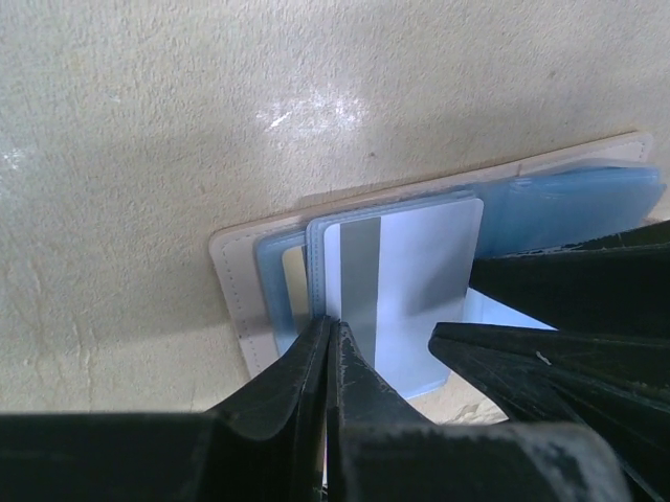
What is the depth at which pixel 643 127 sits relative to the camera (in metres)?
0.159

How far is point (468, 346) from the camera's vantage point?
134 millimetres

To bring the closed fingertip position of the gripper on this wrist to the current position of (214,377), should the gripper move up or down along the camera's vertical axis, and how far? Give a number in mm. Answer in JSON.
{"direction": "down", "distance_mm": 19}

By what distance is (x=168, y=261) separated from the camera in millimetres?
129

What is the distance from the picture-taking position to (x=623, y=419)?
98mm

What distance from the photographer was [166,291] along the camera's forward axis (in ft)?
0.442

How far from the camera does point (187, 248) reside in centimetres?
12.8

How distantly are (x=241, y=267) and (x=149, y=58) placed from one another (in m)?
0.062

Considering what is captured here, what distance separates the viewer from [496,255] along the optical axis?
0.528 feet

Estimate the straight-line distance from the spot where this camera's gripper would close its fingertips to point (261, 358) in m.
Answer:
0.032

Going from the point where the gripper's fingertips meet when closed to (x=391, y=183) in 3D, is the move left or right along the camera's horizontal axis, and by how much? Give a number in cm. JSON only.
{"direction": "right", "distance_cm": 1.9}

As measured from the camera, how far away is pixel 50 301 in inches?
4.91

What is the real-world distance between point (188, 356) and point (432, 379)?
0.099 metres

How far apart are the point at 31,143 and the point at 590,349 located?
13.8 centimetres

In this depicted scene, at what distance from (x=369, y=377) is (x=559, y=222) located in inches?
4.35

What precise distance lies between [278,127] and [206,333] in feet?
0.237

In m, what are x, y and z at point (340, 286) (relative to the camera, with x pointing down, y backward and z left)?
(0.011, -0.144, -0.002)

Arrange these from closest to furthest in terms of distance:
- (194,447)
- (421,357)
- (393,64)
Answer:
(194,447), (393,64), (421,357)

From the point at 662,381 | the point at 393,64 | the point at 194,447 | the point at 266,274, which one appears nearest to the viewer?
the point at 194,447

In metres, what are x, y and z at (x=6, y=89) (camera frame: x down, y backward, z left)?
(-0.033, -0.094, 0.067)

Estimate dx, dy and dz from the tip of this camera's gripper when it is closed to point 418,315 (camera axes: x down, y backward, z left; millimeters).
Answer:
(-2, -14, -32)

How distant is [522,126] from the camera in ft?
0.464

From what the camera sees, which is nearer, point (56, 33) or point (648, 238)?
point (56, 33)

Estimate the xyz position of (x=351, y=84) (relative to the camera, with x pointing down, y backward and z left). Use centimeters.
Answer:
(-4.3, -11.6, -0.4)

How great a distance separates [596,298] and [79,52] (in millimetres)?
153

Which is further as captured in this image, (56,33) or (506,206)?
(506,206)

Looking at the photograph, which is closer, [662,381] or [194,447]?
[194,447]
